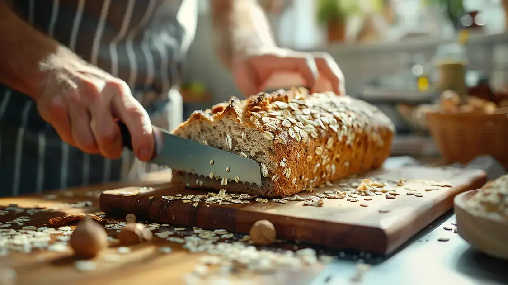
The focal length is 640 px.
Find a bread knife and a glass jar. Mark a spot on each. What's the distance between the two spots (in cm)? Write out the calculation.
Bread knife: pixel (197, 157), depth ≈ 65.6 cm
Glass jar: pixel (452, 68), depth ≈ 111.9 cm
Difference in the image plane ≈ 42.8 cm
Depth difference = 111.9 - 65.6 = 46.3 cm
Straight-line distance = sqrt(difference in the image plane^2 + depth difference^2) = sqrt(42.8^2 + 46.3^2) = 63.1 cm
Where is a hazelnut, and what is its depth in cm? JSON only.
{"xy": [88, 238], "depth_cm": 49.9}
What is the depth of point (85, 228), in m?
0.502
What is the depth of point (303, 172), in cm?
65.8
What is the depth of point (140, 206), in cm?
62.3
